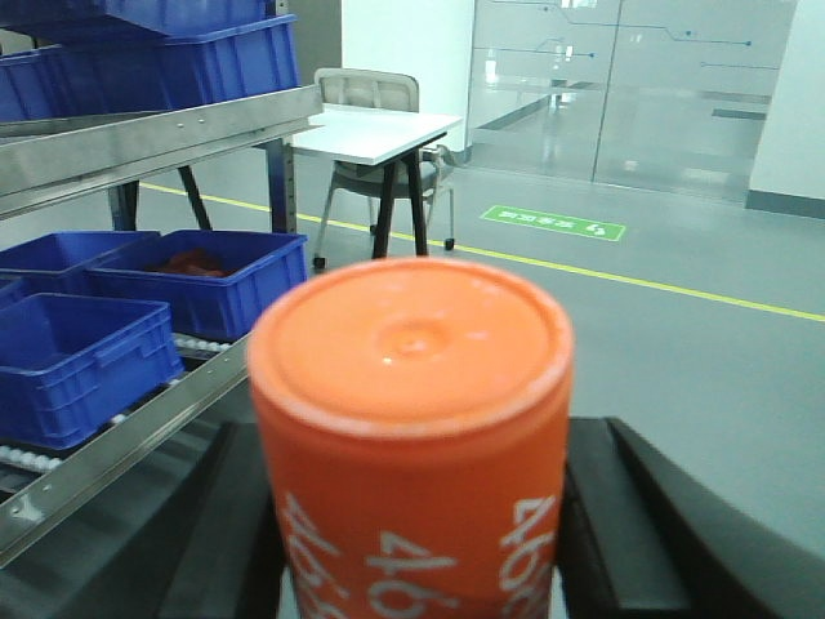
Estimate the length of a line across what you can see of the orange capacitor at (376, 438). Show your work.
Physical span ≈ 3.9 cm
Edges: (262, 438), (567, 438)
Apparent span = 567 - 262 = 305 px
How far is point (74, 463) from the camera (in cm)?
115.0
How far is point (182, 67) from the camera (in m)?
1.287
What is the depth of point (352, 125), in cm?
208.6
